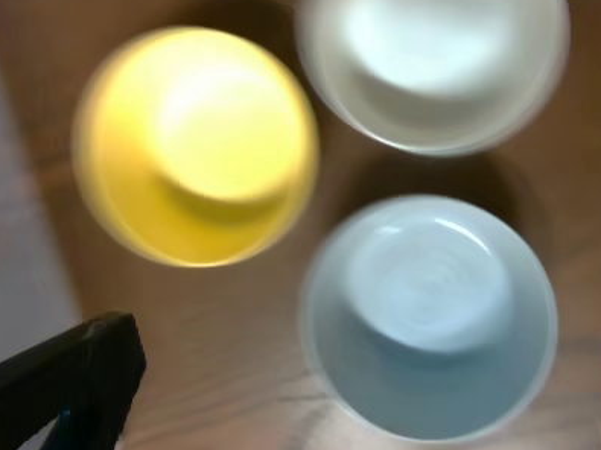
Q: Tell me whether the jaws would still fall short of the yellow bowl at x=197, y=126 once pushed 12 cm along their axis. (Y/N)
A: Y
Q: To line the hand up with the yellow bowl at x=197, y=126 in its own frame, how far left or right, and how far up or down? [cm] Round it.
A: You'd move 10 cm left and 2 cm down.
